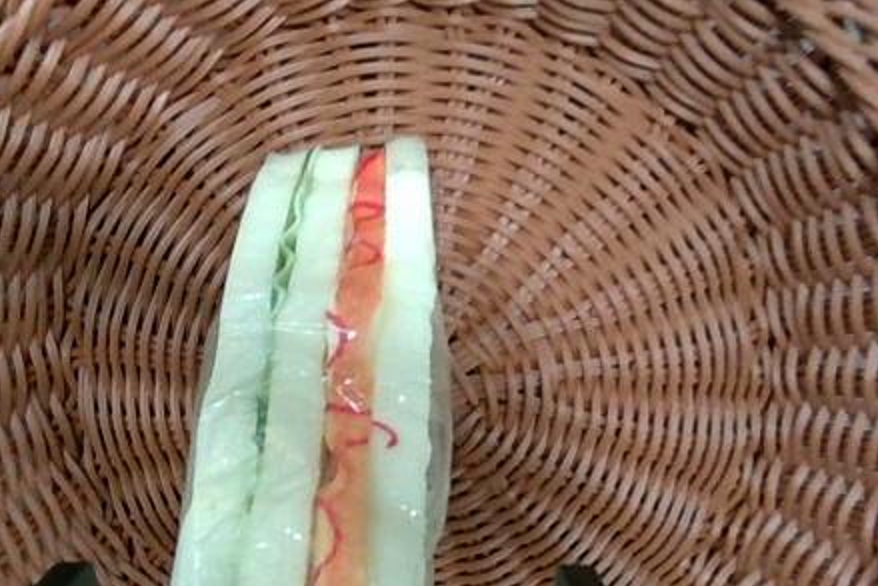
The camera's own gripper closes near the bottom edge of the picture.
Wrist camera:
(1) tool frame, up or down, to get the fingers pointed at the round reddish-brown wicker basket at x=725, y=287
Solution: up
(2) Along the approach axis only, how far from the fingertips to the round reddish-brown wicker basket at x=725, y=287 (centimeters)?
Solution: 7.6
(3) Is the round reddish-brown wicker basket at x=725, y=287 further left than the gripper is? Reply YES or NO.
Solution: NO.
